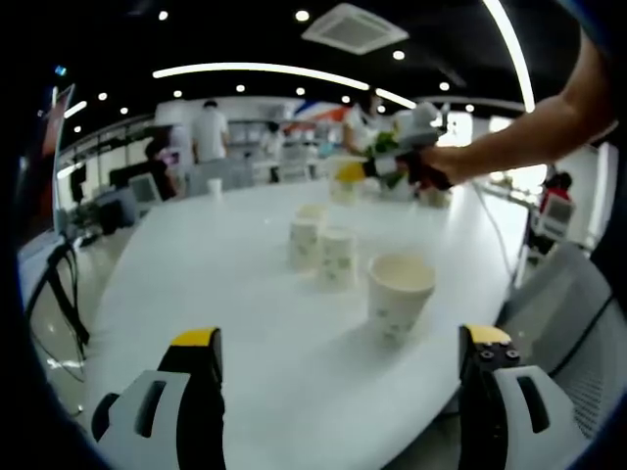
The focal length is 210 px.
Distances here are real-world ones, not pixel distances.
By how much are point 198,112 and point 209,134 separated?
2.927m

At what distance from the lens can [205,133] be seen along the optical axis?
72.75 inches

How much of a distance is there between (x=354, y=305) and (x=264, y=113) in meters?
5.617

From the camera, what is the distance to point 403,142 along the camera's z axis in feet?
1.029

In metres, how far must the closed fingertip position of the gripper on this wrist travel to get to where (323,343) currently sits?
0.122

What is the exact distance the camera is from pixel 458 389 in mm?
151

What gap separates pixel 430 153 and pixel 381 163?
8.5 centimetres

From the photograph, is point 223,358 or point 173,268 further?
point 173,268

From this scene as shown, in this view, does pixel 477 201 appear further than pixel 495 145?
Yes

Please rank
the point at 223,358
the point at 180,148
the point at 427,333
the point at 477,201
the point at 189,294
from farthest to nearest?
the point at 180,148 > the point at 477,201 > the point at 189,294 > the point at 427,333 > the point at 223,358

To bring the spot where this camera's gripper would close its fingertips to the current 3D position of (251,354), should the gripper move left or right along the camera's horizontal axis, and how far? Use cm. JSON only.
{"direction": "left", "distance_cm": 9.0}

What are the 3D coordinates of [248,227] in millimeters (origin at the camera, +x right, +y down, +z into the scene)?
(-234, -36, 543)

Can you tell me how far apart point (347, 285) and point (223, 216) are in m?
0.508

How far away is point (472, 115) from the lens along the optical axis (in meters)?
3.850

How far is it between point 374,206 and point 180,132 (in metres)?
2.990

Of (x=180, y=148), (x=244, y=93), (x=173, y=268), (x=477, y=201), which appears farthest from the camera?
(x=244, y=93)

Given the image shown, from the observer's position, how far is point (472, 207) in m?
0.966

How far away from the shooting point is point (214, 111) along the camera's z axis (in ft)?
6.001

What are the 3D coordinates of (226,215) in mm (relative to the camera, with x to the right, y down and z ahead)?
(-356, -83, 631)

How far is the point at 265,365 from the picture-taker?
0.615ft

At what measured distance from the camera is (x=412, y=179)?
1.125ft

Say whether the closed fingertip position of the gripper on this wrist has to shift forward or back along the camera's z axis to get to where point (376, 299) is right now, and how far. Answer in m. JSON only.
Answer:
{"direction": "forward", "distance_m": 0.077}

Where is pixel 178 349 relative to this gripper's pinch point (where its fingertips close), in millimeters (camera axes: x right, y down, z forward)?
(-73, 2, -54)

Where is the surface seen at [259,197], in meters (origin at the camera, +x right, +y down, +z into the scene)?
(-0.329, -0.193, 0.873)

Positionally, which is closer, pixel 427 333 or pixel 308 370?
pixel 308 370

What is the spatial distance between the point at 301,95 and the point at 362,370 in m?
6.226

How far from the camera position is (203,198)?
2.942 feet
